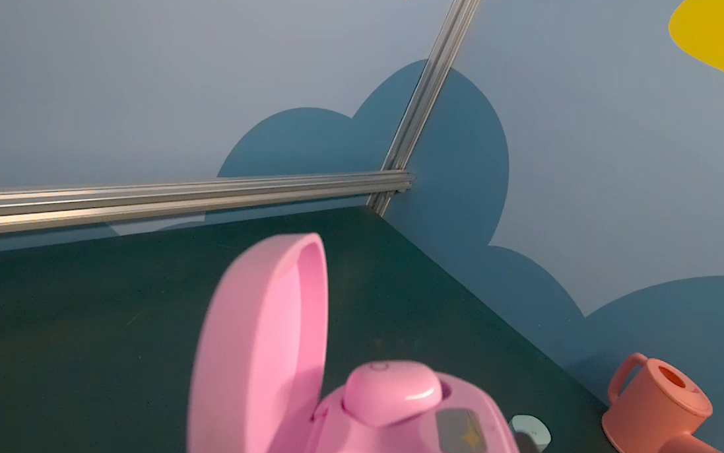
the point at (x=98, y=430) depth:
15 inches
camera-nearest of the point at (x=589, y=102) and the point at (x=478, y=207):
the point at (x=589, y=102)
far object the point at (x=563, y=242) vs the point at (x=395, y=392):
the point at (x=563, y=242)
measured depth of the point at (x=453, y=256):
34 inches
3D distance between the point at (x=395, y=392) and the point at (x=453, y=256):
31 inches
